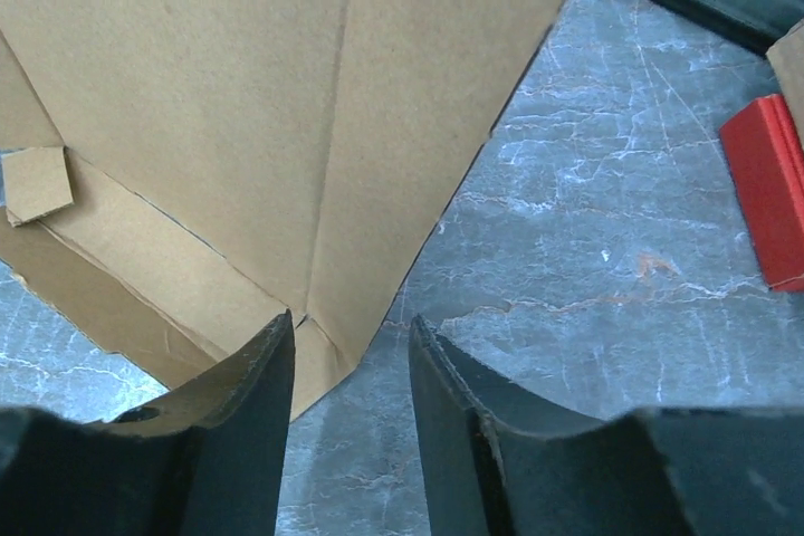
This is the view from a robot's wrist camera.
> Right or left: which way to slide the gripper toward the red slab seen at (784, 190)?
right
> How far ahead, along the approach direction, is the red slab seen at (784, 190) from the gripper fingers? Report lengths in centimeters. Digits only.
7.0
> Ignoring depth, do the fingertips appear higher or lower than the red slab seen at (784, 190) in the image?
lower
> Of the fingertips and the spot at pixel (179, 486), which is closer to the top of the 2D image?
the fingertips
